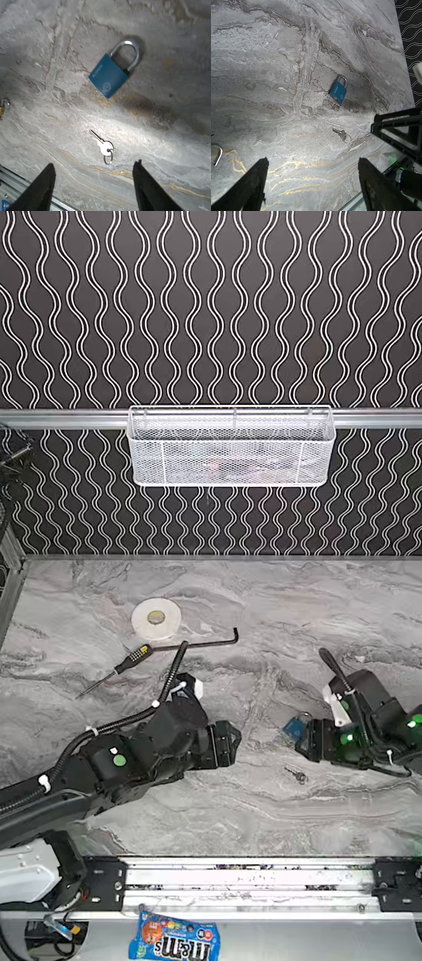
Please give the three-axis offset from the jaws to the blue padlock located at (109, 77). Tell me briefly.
Looks like 19 mm right, 51 mm up and 70 mm forward.
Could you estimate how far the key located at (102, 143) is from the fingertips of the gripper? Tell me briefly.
I estimate 76 mm.
